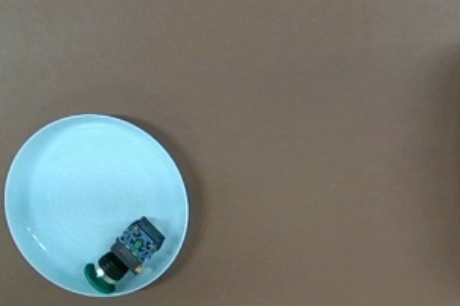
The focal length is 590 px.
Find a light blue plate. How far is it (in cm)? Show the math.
Position in the image: (92, 174)
Edge pixels: (5, 205), (188, 205)
Size in the image = 188 − 5 = 183 px
True size ≈ 18.5 cm
Distance = focal length × true size / size in the image = 590 × 18.5 / 183 = 59.6 cm
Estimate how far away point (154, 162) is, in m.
0.58
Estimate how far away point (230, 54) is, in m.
0.56
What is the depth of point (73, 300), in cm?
61.8
